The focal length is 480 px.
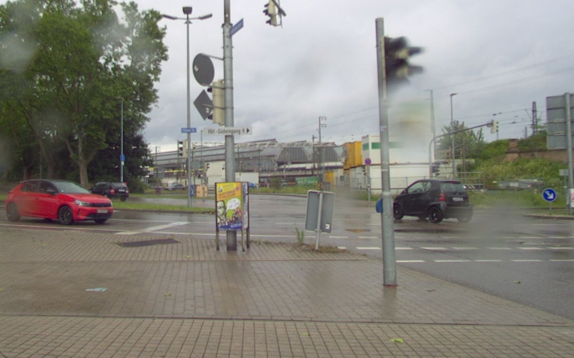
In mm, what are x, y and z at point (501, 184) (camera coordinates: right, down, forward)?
(19543, 411, 47584)

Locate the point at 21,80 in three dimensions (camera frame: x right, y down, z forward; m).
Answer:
(-27.99, -10.18, 47.26)

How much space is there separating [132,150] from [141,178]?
16.1ft

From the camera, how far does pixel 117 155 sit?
157 ft

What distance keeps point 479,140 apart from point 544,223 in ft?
170

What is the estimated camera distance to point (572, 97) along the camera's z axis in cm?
2517

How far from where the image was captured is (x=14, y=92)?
139 ft

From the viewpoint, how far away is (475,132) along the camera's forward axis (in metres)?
76.1

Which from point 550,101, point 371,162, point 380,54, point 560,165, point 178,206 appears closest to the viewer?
point 380,54

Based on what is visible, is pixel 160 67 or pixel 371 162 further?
pixel 160 67

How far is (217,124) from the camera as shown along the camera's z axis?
29.5ft

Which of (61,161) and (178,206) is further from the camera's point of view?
(61,161)

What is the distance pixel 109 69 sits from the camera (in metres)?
46.4

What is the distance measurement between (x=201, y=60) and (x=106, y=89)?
36825mm

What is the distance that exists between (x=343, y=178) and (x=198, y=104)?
51294mm

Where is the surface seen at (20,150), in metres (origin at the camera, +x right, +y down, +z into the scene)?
(-35.05, -3.56, 59.20)

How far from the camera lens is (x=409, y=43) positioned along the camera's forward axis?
6.48m

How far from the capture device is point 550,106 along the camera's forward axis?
25839mm

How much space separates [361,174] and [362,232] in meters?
37.7

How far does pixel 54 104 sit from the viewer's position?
45531 mm

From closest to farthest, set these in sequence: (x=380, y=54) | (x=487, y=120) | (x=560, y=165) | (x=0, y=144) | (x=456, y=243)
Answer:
1. (x=380, y=54)
2. (x=456, y=243)
3. (x=487, y=120)
4. (x=560, y=165)
5. (x=0, y=144)

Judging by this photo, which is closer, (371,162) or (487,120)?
(487,120)

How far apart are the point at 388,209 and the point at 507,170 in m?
51.0
